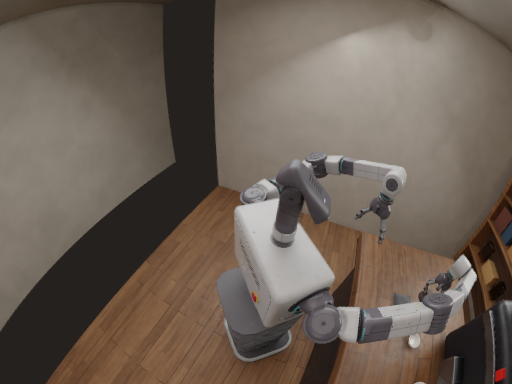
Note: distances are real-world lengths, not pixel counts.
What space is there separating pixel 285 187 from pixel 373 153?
6.319 ft

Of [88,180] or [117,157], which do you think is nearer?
[88,180]

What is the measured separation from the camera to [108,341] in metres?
1.146

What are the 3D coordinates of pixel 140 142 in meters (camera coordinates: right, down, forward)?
(-1.836, -0.787, 2.738)

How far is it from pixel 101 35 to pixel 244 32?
182.3 cm

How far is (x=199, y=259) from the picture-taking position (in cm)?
207.1

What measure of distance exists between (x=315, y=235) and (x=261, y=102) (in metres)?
1.748

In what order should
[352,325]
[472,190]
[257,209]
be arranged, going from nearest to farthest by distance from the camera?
1. [352,325]
2. [257,209]
3. [472,190]

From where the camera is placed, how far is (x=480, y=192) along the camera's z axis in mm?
1328

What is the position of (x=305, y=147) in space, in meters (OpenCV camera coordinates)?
(0.567, -0.510, 2.197)

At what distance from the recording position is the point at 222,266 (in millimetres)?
2027

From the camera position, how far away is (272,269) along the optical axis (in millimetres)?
467

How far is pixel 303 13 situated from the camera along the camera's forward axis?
4.393ft

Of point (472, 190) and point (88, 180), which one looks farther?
point (88, 180)

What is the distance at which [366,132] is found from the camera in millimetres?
1787

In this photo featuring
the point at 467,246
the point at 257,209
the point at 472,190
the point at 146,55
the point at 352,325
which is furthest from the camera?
the point at 146,55

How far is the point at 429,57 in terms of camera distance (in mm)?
1038

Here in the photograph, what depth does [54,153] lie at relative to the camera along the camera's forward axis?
144.7 centimetres

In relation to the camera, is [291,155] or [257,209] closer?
[257,209]

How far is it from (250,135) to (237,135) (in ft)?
0.618

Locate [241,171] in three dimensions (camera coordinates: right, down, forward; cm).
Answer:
(-20.5, -29.0, 280.1)

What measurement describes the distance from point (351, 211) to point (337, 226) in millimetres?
305

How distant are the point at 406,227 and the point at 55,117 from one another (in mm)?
4568
